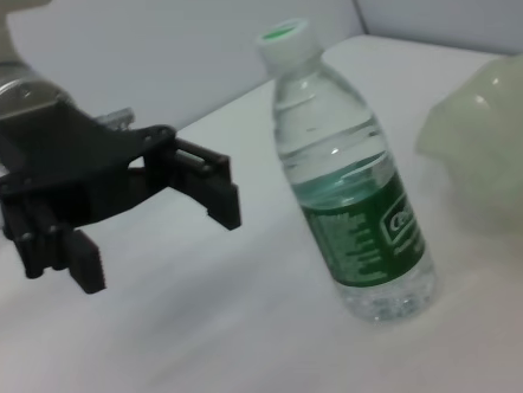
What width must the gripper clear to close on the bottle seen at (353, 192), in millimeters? I'd estimate 58 millimeters.
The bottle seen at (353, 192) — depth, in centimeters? About 39 centimeters.
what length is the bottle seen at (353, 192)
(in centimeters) 18 centimeters, roughly.
